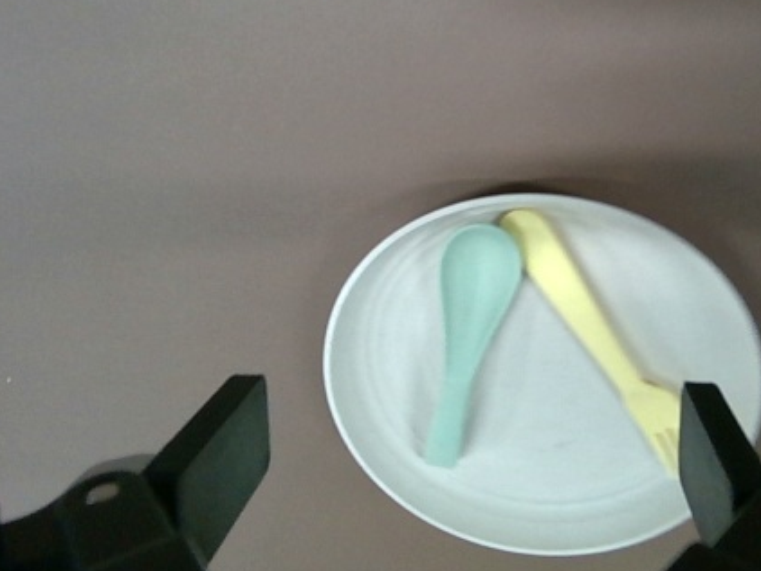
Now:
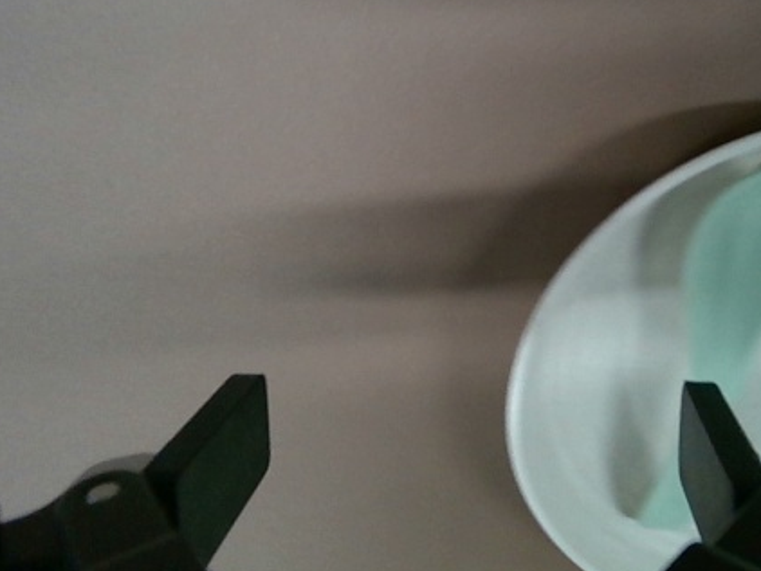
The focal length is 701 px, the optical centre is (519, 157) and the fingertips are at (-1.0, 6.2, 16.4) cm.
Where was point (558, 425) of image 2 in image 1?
[369, 382]
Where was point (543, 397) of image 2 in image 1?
[356, 358]
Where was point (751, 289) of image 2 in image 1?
[479, 300]
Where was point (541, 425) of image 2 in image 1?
[355, 381]
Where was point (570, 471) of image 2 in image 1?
[380, 418]
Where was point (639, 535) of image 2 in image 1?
[426, 470]
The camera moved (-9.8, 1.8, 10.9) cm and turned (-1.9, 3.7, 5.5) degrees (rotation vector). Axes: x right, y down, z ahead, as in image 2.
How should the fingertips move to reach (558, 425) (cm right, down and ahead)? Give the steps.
Match in image 1: (369, 382)
Lens distortion: small
With the camera's turn undone = (369, 382) rotated by (1.9, -3.7, -5.5) degrees = (344, 375)
Parallax in x = 344 - 558 = -214 px
Pixels from centre = 344 - 519 = -175 px
Depth = (focal length · move right - pixels from centre · move ahead) / parallax = (701 · (-9.8) - (-175) · 10.9) / (-214) = (-6869.8 - (-1907.5)) / (-214) = -4962.3 / (-214) = 23.2 cm
Right of the camera = (x - centre x) · depth / focal length = (558 - 519) · 23.2 / 701 = 1.3 cm
Down from the camera = (y - centre y) · depth / focal length = (425 - 157) · 23.2 / 701 = 8.9 cm
Offset = (right, down, depth) - fingertips = (1.3, 8.9, 23.2) - (-1.0, 6.2, 16.4) = (2.3, 2.7, 6.8) cm
If I closed now, would that point be between the fingertips? no
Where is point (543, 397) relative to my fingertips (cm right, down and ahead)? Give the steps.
Match in image 1: (356, 358)
Lens distortion: small
With the camera's turn undone = (356, 358) rotated by (1.9, -3.7, -5.5) degrees = (329, 353)
Parallax in x = 329 - 543 = -214 px
Pixels from centre = 329 - 519 = -190 px
Depth = (focal length · move right - pixels from centre · move ahead) / parallax = (701 · (-9.8) - (-190) · 10.9) / (-214) = (-6869.8 - (-2071)) / (-214) = -4798.8 / (-214) = 22.4 cm
Right of the camera = (x - centre x) · depth / focal length = (543 - 519) · 22.4 / 701 = 0.8 cm
Down from the camera = (y - centre y) · depth / focal length = (397 - 157) · 22.4 / 701 = 7.7 cm
Offset = (right, down, depth) - fingertips = (0.8, 7.7, 22.4) - (-1.0, 6.2, 16.4) = (1.8, 1.5, 6.0) cm
If I closed now, would that point be between the fingertips? no
